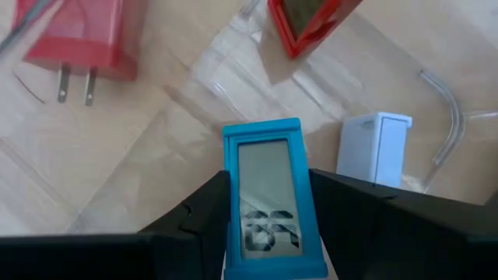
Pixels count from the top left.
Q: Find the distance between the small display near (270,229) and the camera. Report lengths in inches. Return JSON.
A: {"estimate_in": 3.5}
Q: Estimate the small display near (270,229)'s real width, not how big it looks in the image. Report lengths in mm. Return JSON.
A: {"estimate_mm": 20}
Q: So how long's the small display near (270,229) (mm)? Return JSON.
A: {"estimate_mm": 42}
